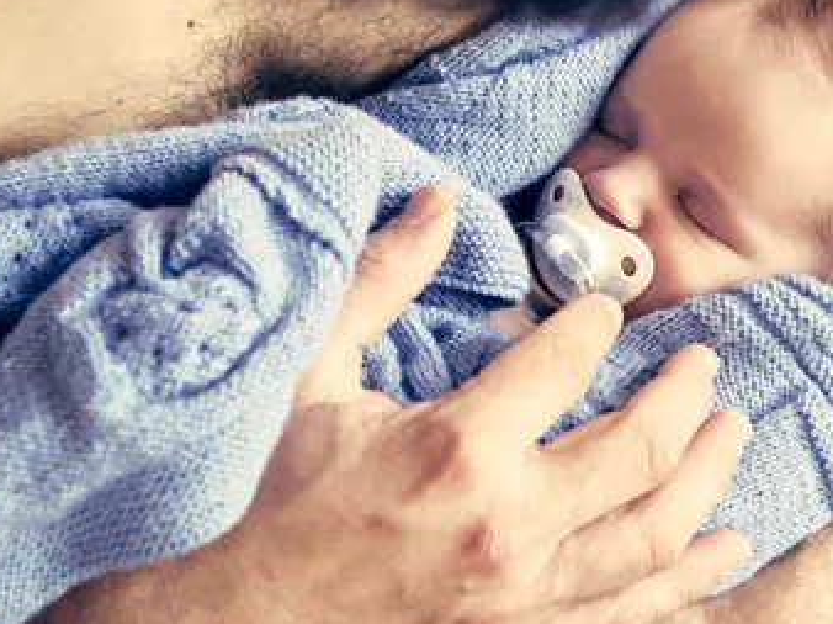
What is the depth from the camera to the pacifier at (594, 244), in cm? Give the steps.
Edge pixels: (562, 167), (562, 307)
True size across the view ≈ 3.6 cm
Size in the image = 307 − 167 = 140 px
Focal length ≈ 2030 px
Distance from the camera = focal length × true size / size in the image = 2030 × 3.6 / 140 = 52.2 cm
